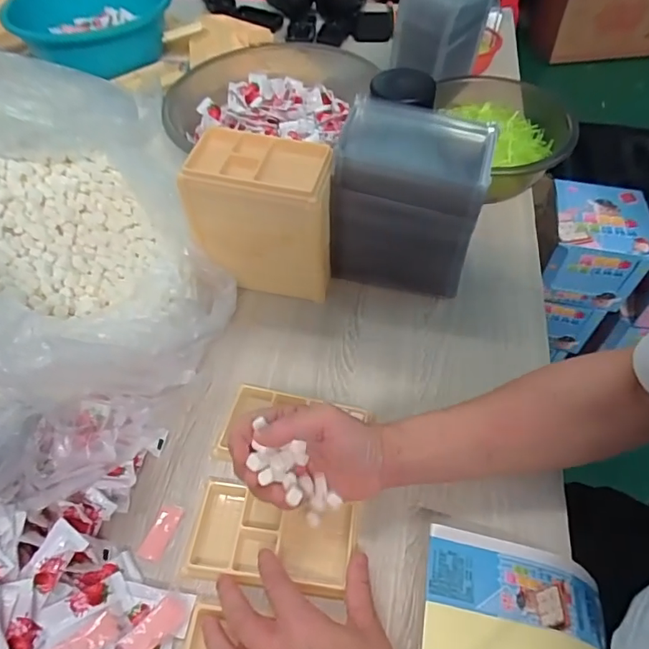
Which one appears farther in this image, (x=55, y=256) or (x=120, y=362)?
(x=55, y=256)

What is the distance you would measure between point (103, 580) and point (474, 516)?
11.68 inches

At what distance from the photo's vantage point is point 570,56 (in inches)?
93.81

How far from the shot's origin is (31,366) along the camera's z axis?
0.331 m

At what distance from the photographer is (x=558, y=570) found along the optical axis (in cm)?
37.1

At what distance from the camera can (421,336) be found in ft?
1.720

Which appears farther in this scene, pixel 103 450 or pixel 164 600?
pixel 103 450

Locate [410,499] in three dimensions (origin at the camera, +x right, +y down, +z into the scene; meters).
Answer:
(0.073, 0.149, 0.418)

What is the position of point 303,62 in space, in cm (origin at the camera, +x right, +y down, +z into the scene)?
(-3.3, -40.4, 75.8)

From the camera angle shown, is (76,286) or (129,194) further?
(129,194)

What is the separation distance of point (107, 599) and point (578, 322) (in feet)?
2.777

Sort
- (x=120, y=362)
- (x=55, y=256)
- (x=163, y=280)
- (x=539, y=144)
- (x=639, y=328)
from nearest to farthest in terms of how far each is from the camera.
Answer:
(x=120, y=362) → (x=163, y=280) → (x=55, y=256) → (x=539, y=144) → (x=639, y=328)

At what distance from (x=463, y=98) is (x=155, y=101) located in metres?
0.443

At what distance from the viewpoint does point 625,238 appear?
2.542 feet

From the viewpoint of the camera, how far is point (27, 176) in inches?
23.35

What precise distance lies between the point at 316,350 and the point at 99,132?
344 mm

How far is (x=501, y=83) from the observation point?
0.707 metres

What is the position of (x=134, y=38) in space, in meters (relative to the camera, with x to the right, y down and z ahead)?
(-0.347, -0.521, 0.894)

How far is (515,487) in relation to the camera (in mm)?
419

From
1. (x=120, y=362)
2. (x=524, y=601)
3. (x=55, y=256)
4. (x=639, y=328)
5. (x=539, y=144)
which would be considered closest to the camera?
(x=524, y=601)

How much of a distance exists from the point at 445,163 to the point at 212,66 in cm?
44.3

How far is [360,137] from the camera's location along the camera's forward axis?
0.520 meters

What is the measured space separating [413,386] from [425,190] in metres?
0.188
